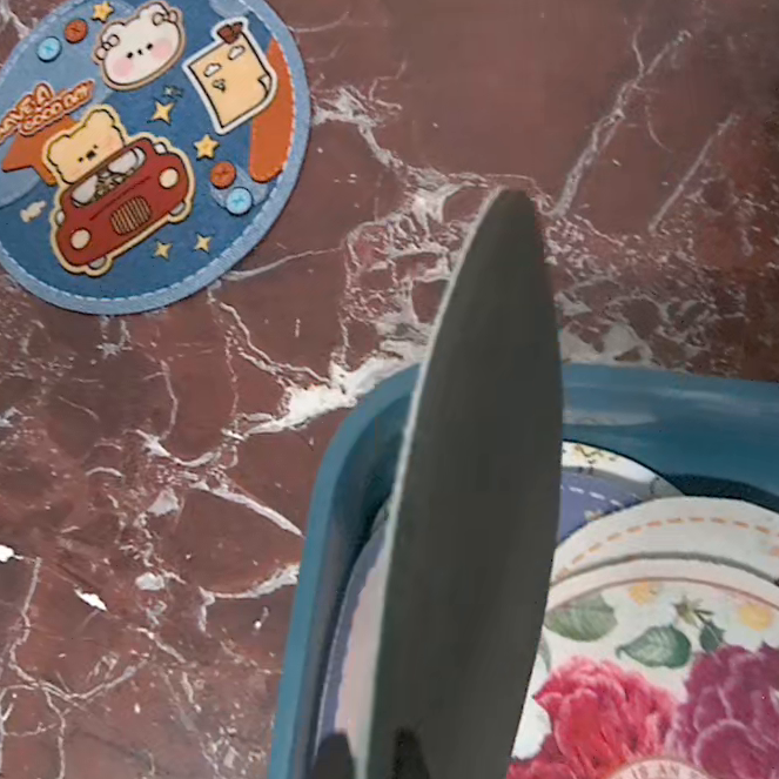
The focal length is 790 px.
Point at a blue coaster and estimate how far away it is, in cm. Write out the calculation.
Pixel: (138, 153)
Edge pixels: (8, 272), (270, 10)
Size in the image = √((270 - 8)² + (272 - 10)²) = 371 px
Actual size ≈ 18.3 cm
Depth = focal length · actual size / size in the image = 790 · 18.3 / 371 = 39.0 cm
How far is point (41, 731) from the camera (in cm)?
33.8
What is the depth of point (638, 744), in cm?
27.3
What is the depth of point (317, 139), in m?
0.391
